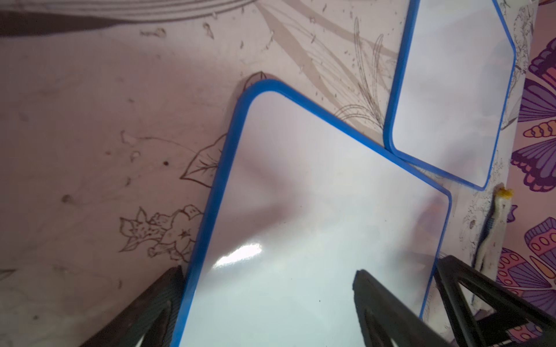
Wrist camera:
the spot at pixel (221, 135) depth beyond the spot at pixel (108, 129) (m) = 0.021
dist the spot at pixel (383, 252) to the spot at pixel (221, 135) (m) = 0.177
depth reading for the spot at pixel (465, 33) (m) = 0.201
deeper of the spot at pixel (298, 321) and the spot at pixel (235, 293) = spot at pixel (298, 321)
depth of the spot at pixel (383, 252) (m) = 0.179
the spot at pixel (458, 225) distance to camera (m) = 0.266
